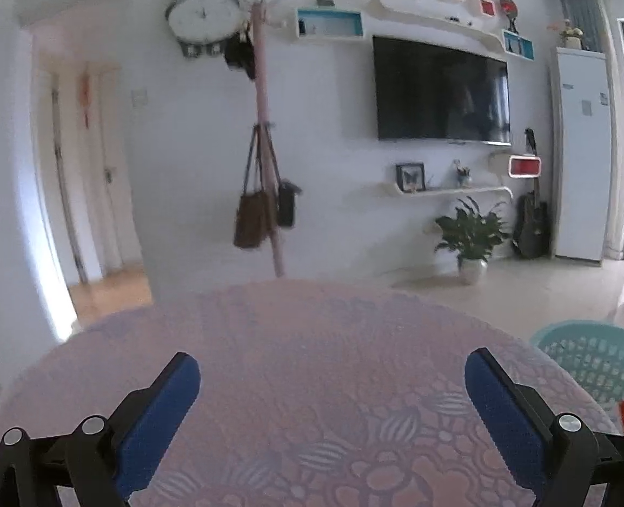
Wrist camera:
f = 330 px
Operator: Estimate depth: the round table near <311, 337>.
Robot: Approx. 31.8 cm
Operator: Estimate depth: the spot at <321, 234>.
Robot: Approx. 183.8 cm
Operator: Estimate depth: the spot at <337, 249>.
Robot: Approx. 188.5 cm
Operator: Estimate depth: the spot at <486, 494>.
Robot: Approx. 13.4 cm
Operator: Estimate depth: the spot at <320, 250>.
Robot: Approx. 186.1 cm
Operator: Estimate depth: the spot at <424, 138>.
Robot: Approx. 178.2 cm
